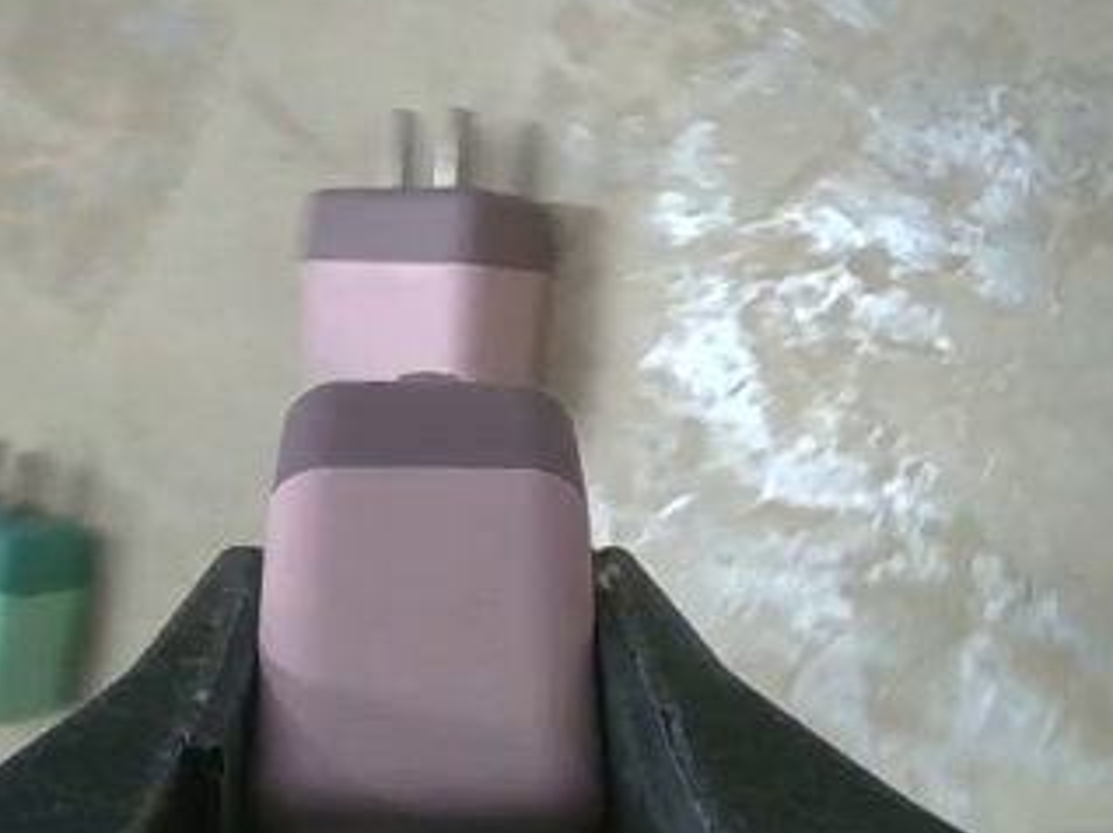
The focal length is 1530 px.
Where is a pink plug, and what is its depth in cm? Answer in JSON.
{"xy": [425, 278], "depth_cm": 26.8}
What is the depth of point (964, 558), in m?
0.241
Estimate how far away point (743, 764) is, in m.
0.090
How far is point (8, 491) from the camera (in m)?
0.373
